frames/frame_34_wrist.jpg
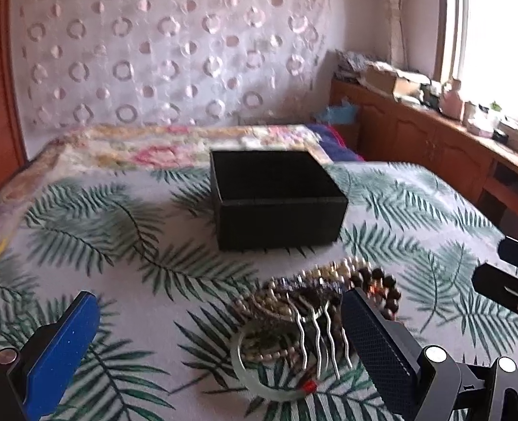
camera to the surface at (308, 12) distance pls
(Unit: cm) approximately 187.2 cm
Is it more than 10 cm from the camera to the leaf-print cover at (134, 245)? yes
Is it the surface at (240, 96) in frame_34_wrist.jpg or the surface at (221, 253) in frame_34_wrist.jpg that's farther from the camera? the surface at (240, 96) in frame_34_wrist.jpg
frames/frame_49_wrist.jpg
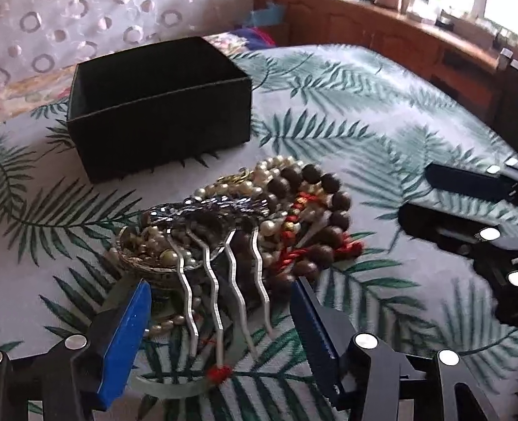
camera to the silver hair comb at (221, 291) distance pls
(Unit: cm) approximately 14.5 cm
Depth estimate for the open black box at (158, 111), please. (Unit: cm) approximately 17.6 cm
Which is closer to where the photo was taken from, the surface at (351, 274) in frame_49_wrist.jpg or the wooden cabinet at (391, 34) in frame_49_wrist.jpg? the surface at (351, 274) in frame_49_wrist.jpg
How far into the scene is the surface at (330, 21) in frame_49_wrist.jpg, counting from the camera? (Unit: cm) approximately 141.7 cm
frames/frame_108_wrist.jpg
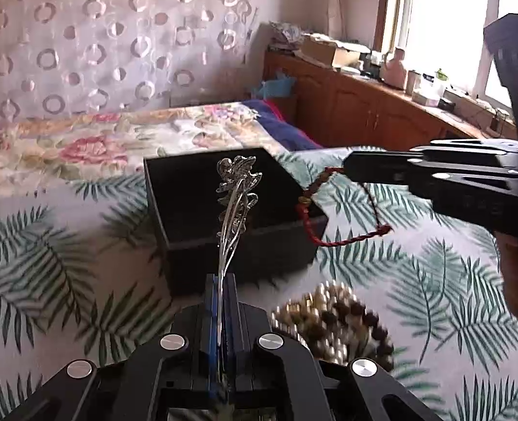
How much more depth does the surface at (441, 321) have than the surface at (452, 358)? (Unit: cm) approximately 3.1 cm
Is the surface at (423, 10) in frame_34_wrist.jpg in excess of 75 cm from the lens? yes
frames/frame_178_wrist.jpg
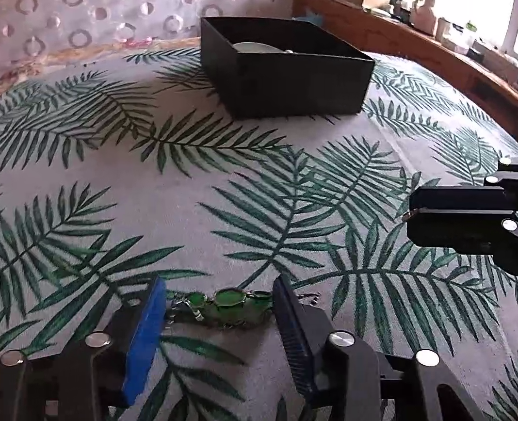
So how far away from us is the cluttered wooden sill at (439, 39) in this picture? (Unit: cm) approximately 123.5 cm
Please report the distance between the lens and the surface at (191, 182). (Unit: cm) approximately 17.3 cm
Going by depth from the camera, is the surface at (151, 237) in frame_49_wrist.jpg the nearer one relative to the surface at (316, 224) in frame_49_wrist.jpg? yes
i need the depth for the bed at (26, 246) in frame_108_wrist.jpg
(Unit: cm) approximately 22.2 cm
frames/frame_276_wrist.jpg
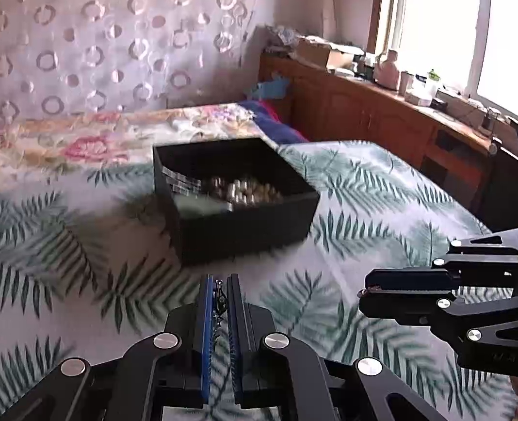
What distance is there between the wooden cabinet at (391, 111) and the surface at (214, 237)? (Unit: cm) approximately 144.4 cm
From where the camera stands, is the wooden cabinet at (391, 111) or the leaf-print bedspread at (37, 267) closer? the leaf-print bedspread
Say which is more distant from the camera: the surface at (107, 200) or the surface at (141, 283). the surface at (107, 200)
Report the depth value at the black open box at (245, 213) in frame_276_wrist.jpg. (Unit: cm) approximately 23.5 cm
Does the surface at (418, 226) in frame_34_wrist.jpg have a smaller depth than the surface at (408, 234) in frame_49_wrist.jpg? no
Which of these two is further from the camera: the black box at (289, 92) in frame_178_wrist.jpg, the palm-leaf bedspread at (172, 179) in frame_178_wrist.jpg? the black box
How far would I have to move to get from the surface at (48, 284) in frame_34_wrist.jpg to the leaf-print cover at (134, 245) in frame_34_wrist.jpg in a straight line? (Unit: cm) approximately 9.7 cm
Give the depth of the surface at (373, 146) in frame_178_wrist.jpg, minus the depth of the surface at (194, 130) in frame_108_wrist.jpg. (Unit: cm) -97.5 cm
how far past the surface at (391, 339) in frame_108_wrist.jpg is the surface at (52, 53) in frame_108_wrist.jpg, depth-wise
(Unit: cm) approximately 115.6 cm
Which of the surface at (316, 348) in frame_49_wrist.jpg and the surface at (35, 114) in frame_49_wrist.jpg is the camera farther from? the surface at (35, 114) in frame_49_wrist.jpg
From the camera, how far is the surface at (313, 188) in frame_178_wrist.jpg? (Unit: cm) approximately 18.4 cm
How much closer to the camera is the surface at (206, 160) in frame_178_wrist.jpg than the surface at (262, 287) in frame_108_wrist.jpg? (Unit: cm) 5.2 cm
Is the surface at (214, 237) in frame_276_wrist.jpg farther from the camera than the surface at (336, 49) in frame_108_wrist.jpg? no
